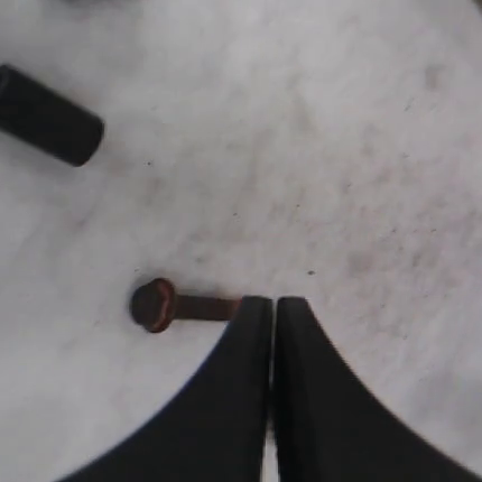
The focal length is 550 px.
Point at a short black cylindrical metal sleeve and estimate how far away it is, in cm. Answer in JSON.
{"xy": [14, 101], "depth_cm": 15.6}
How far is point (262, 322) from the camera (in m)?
0.101
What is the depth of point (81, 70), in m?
0.181
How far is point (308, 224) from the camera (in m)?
0.269
